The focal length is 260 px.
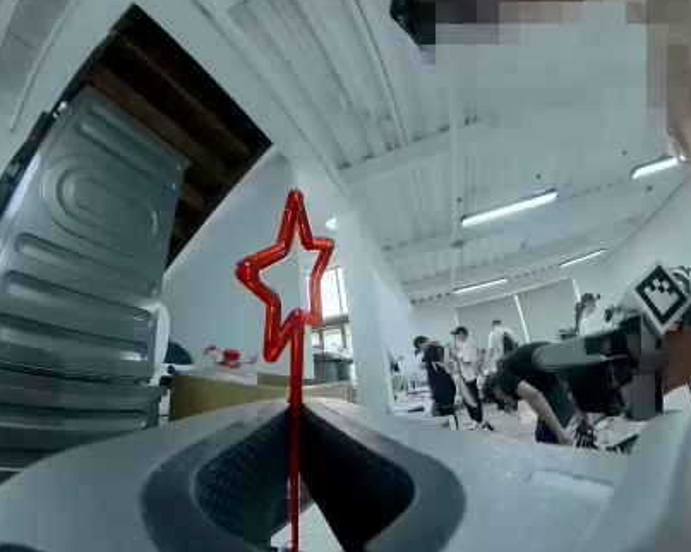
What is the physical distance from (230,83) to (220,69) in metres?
0.10

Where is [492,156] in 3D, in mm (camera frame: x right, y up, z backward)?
(1536, 1187, -2404)

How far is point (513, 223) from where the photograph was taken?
3308 millimetres

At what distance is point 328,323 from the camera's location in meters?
4.18

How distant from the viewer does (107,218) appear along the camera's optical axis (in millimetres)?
516

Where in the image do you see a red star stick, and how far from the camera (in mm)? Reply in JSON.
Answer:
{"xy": [288, 278], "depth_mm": 1503}

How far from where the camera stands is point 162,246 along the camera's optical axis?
686 millimetres

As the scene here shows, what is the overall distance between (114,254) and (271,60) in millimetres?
1526

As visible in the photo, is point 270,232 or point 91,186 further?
point 270,232

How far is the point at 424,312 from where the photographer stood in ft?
16.00

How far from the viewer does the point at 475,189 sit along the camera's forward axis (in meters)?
2.88

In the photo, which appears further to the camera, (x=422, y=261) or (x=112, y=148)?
(x=422, y=261)

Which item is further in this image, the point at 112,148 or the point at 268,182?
the point at 268,182

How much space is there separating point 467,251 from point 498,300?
1.61m

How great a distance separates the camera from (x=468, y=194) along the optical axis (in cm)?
295.5

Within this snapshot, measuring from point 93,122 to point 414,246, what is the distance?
149.51 inches

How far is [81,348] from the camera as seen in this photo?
397 millimetres

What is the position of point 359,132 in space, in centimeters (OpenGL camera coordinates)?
(14.1, 117.1, -197.8)
